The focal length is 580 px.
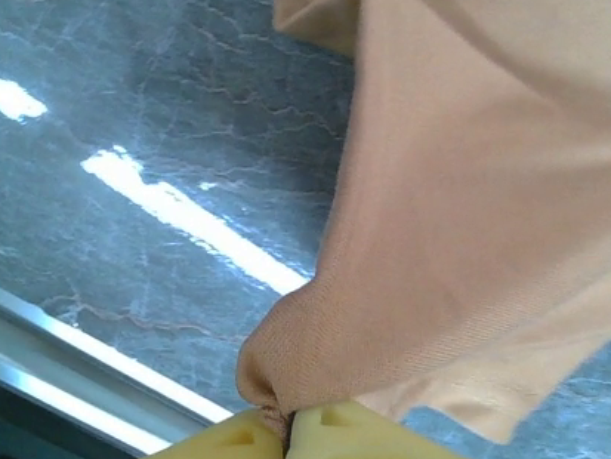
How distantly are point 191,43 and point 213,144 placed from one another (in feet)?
0.084

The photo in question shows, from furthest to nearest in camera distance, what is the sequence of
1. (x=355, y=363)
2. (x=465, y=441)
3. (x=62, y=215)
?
(x=465, y=441) > (x=62, y=215) > (x=355, y=363)

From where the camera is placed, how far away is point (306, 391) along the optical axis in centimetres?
9.1

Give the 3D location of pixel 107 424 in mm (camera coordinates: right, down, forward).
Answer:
(-63, 62, 183)

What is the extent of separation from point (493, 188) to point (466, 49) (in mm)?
37

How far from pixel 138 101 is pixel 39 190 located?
3.6 cm

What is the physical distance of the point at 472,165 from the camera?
6.08 inches

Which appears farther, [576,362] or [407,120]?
[576,362]

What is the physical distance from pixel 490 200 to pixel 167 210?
0.086 metres

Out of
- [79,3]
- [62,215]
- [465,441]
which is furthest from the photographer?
[465,441]

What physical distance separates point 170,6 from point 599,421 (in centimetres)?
19.1

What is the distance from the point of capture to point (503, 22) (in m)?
0.144

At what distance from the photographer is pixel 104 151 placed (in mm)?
147

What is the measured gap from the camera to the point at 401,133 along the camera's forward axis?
0.146 m

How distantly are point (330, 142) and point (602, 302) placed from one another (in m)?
0.093

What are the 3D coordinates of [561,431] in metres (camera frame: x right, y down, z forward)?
(0.088, 0.069, 0.205)

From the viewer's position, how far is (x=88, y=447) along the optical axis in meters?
0.180

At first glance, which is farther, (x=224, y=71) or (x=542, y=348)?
(x=542, y=348)

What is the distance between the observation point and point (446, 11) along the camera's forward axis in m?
0.142

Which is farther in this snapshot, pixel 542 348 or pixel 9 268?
pixel 542 348

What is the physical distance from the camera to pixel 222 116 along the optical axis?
0.147m

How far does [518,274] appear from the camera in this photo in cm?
15.2

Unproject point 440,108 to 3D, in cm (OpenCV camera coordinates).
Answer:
(3.4, -3.1, 14.9)
